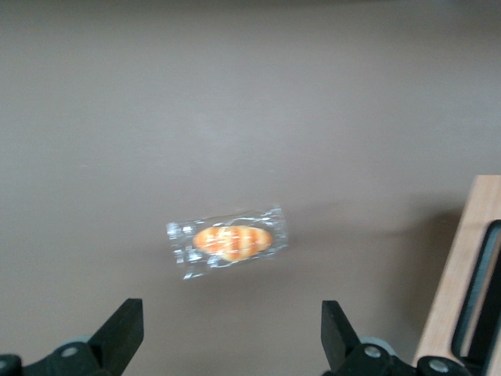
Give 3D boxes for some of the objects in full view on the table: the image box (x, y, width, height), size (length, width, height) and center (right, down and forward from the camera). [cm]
1. plastic wrapped bread: [167, 207, 120, 72], [20.7, 10.0, 2.7], [-3.6, 9.6, 54.1] cm

